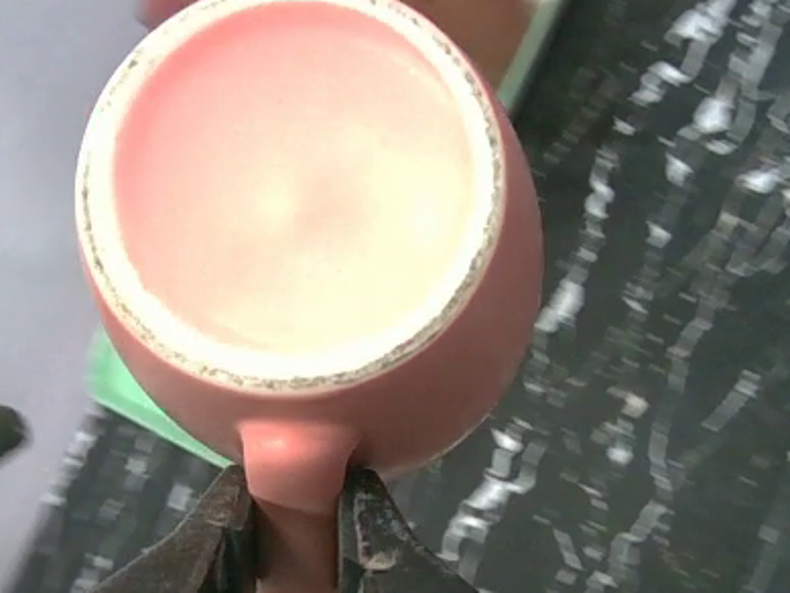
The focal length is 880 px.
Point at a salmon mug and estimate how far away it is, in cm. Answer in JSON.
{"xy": [309, 214], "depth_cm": 12.0}
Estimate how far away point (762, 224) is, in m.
0.361
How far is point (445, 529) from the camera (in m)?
0.409
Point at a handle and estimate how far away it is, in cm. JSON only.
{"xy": [297, 455], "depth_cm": 12.2}
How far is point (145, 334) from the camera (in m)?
0.115
